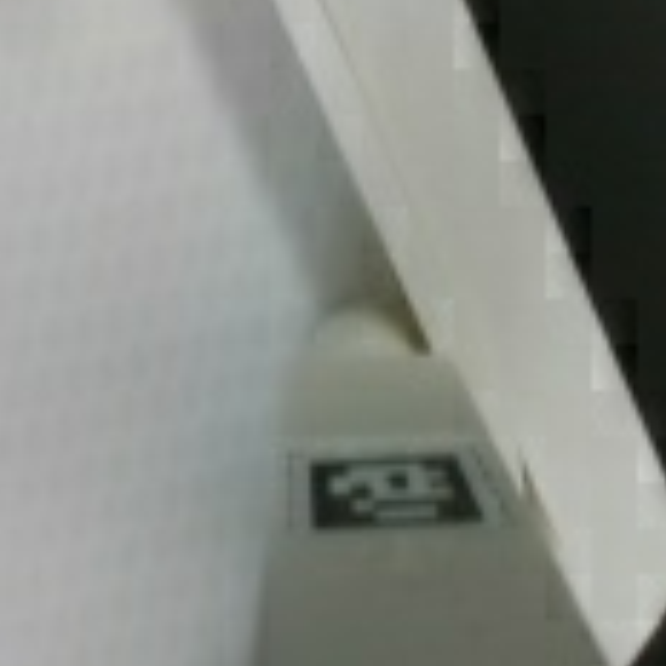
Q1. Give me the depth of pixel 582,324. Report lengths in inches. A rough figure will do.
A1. 7 in

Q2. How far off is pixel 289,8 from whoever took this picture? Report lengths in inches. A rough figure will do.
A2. 6 in

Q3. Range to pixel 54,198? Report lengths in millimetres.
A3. 192 mm

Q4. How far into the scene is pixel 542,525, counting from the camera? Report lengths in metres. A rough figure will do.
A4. 0.17 m

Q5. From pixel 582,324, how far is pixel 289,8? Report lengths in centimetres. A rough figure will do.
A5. 6 cm

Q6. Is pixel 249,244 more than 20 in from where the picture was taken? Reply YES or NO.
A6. NO

